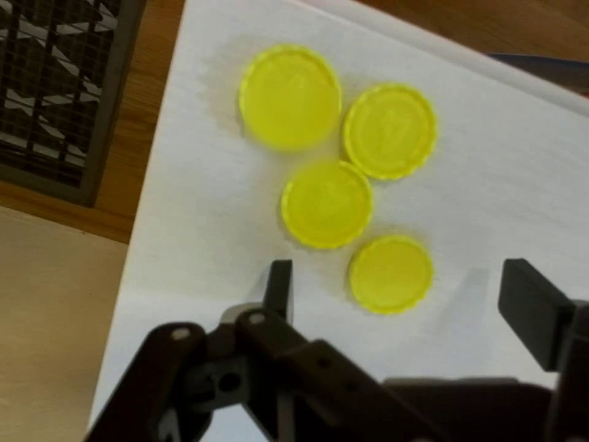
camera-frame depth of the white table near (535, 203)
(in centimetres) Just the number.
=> 16.4
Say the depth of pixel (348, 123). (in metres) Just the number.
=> 0.143
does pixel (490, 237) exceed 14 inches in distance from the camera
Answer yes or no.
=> No.
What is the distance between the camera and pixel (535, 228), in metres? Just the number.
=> 0.168
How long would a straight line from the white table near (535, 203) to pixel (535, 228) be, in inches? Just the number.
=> 0.4
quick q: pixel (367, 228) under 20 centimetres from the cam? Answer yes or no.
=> Yes.
